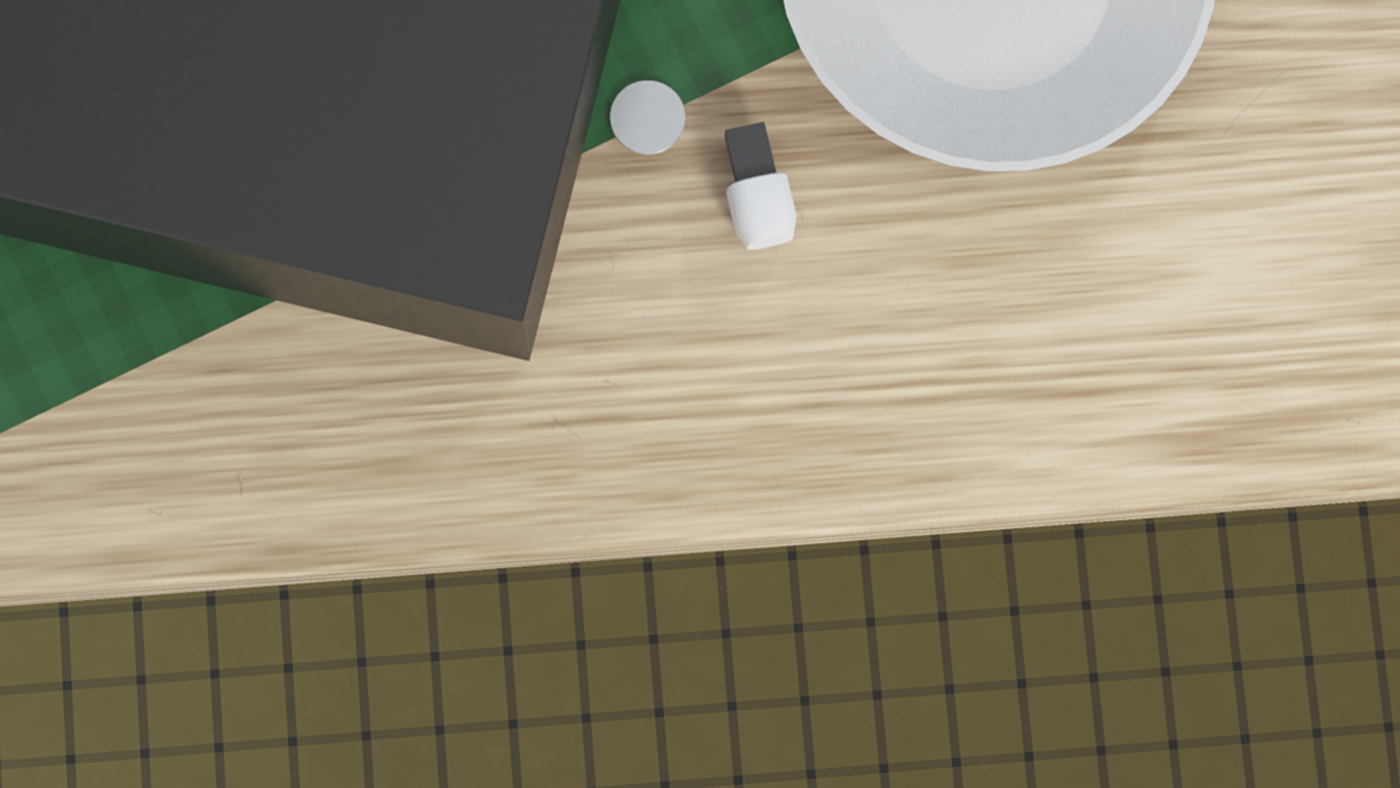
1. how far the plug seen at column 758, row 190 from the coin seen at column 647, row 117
4.8 cm
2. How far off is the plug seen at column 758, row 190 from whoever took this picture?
89.6 cm
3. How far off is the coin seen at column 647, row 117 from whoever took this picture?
91.6 cm
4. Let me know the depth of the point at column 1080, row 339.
91.2 cm
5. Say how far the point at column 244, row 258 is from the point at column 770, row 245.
17.3 cm
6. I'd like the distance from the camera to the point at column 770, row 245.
90.9 cm
